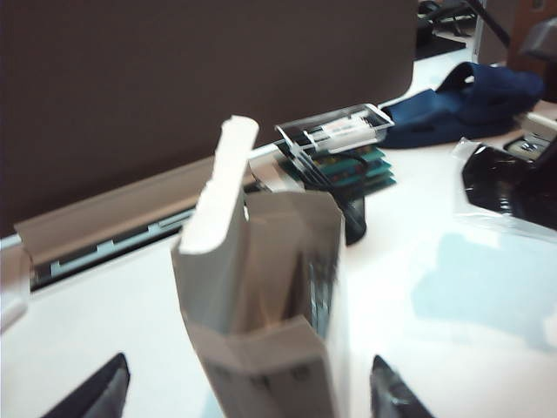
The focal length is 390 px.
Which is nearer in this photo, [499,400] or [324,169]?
[499,400]

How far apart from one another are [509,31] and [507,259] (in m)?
0.574

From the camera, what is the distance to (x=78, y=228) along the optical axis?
0.614m

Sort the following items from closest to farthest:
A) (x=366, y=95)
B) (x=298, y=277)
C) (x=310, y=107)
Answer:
(x=298, y=277) < (x=310, y=107) < (x=366, y=95)

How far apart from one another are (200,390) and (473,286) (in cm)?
31.5

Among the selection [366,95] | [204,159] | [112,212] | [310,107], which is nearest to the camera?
[112,212]

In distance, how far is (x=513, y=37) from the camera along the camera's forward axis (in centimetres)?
73.3

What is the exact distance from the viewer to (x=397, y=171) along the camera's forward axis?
0.666 metres

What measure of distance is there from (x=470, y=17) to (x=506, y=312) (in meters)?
1.211

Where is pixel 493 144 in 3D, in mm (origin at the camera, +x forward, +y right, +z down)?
(697, 365, -116)

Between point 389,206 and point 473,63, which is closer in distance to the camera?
point 389,206

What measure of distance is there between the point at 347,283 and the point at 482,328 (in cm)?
14.9

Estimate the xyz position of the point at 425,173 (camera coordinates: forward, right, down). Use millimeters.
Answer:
(651, 229, -60)

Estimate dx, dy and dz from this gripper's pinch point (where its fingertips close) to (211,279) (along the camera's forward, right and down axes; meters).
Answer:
(0.126, -0.033, 0.001)

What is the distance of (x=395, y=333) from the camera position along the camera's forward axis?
413 millimetres

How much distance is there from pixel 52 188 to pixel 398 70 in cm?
67.6

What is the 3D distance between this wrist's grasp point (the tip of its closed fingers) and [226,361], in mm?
133

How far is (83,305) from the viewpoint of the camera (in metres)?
0.502

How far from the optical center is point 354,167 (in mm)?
620

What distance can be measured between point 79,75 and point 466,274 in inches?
22.38

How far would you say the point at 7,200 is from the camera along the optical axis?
58.1cm

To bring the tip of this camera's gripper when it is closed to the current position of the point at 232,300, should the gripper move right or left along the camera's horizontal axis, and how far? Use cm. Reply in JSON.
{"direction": "left", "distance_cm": 2.9}

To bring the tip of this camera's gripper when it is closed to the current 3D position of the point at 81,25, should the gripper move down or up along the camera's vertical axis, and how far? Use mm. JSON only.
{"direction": "up", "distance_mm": 281}

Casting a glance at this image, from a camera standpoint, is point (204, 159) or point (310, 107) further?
point (310, 107)

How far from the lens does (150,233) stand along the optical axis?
24.02 inches

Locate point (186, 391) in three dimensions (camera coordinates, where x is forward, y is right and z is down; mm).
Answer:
(389, -97, 177)

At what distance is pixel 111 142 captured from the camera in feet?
2.014
